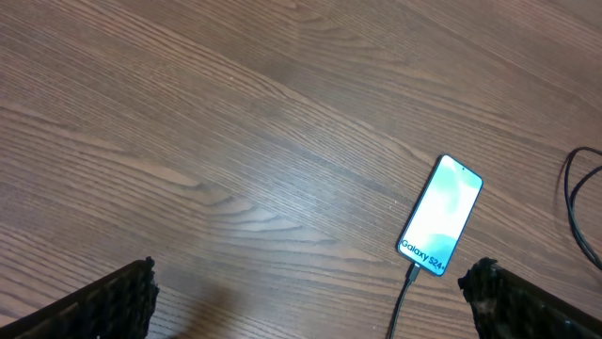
### distance camera the plug @ (x=412, y=277)
Roughly is fine.
0.40 m

### What depth does the camera see the phone @ (x=440, y=216) at? Roughly is fine.
0.42 m

### So how far is the phone @ (x=440, y=216) from the plug @ (x=412, y=277)? Roughly is fine.
0.09 m

### Camera-to-spot at pixel (x=414, y=131) range? Roughly is fine.
0.44 m

### Estimate the distance that separates the spot at pixel (x=385, y=232) and the spot at pixel (x=370, y=104). Roughly is fine.
0.18 m

### How far off is the spot at pixel (x=85, y=61) from whoever took this picture? Roughly is fine.
0.36 m

### What is the range offset of the spot at pixel (x=479, y=180) behind the spot at pixel (x=181, y=109)? Roughly is fine.
0.06 m

### What's the z-distance of the spot at pixel (x=417, y=321) from the camera? Roughly is fine.
0.40 m

